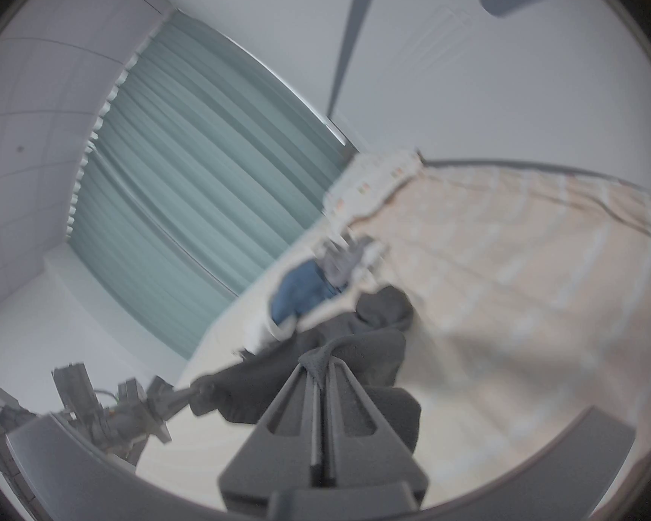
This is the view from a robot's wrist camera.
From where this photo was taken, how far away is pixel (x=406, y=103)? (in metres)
0.400 m.
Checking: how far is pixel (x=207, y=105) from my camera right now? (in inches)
45.8 in.
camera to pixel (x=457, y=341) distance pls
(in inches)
8.0 in.
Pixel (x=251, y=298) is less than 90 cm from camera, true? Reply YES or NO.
NO.
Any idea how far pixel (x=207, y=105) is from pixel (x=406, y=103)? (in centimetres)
165.2 cm.
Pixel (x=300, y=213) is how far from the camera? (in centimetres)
162.6 cm.
